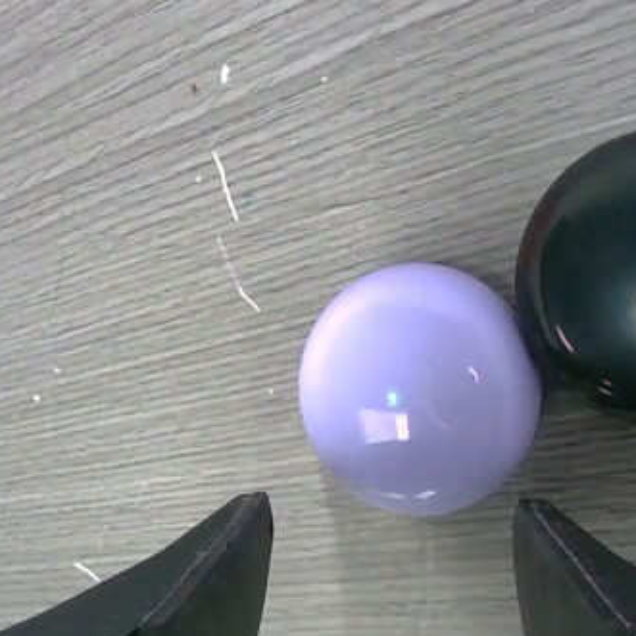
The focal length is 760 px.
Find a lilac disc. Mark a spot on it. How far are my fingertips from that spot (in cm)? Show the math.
Where the fingertips would meet: pixel (389, 514), depth: about 14.9 cm
Lilac disc: pixel (417, 371), depth: about 13.4 cm
Ahead = object depth - fingertip depth = 13.4 - 14.9 = -1.5 cm
Right of the fingertips: about 0.5 cm
Down from the fingertips: about -2.7 cm
Straight-line distance = sqrt(ahead^2 + right^2 + down^2) = sqrt((-1.5)^2 + 0.5^2 + (-2.7)^2) = 3.1 cm
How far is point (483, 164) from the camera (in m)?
0.15
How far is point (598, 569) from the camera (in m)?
0.10
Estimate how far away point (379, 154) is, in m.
0.16
